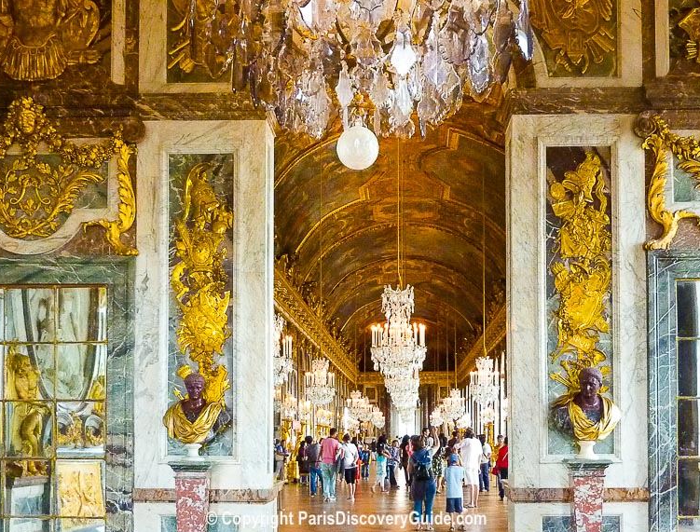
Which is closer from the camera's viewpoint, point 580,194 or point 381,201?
point 580,194

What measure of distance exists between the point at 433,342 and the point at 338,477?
20.7 m

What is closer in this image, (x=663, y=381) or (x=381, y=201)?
(x=663, y=381)

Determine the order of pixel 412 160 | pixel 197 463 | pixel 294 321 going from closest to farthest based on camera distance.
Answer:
1. pixel 197 463
2. pixel 412 160
3. pixel 294 321

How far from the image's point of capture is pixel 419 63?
7539 mm

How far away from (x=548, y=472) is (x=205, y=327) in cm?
346

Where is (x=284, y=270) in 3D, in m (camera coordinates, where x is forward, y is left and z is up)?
(22.20, 1.42, -0.10)

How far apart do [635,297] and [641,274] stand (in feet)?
0.74

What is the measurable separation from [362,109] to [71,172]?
3367mm

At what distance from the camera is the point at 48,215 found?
9.67 meters

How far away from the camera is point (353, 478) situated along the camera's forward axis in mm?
22697

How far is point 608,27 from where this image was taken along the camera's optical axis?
31.7ft

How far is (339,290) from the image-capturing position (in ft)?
112

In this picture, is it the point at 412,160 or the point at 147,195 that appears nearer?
the point at 147,195

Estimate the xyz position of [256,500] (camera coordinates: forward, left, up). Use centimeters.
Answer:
(931, 85, -215)

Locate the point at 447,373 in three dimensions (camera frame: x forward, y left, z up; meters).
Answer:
(52.85, -5.07, -5.56)

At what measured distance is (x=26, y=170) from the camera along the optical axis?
9702 millimetres

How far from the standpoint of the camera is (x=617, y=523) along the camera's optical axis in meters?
9.29

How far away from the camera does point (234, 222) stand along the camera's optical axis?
9.69 m

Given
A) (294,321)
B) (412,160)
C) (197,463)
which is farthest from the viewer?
(294,321)

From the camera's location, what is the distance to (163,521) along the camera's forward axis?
9.38m

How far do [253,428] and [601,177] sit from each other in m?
4.04

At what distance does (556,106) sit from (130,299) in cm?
444
